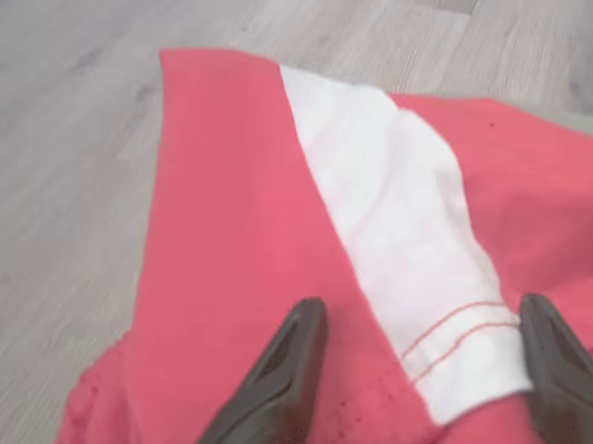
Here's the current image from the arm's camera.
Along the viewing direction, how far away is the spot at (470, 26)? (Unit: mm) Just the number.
1019
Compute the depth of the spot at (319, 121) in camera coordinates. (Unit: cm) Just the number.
14.6
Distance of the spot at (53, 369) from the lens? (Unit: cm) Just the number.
64.3
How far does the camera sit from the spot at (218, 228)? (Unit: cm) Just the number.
13.7
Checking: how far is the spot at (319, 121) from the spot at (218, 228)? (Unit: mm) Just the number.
41
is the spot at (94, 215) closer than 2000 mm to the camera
Yes
